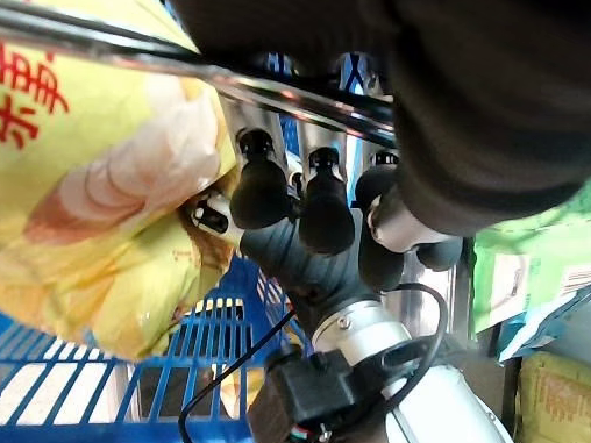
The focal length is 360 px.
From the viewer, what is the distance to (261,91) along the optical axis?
3.79 inches

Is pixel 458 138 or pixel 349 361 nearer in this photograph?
pixel 458 138

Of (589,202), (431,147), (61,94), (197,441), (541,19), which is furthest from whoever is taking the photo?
(589,202)

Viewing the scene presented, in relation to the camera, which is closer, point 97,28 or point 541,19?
point 541,19

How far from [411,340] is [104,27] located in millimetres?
169

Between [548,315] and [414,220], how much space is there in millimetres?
421

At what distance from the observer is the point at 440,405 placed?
6.10 inches

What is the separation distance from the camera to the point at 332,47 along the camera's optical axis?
76mm

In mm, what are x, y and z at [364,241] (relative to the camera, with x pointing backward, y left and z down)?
(-131, -26, 7)

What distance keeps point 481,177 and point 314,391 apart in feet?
0.438

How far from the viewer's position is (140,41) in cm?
8.9

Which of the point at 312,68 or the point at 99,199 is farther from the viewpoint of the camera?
the point at 99,199

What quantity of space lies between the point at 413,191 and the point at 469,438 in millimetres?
132

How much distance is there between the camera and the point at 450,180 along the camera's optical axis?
6.9 cm

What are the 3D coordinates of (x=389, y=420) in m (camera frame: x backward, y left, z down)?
(-0.146, -0.040, 0.086)

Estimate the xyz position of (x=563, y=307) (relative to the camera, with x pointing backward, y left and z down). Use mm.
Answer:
(-410, -327, 104)

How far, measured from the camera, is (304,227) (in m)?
0.125

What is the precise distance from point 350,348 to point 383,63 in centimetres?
14.7

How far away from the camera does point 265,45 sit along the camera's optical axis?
0.081 m

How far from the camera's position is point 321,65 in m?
0.088

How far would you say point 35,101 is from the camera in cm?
13.7

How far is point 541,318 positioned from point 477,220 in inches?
16.14

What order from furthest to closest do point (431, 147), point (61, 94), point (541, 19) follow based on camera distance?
point (61, 94)
point (431, 147)
point (541, 19)
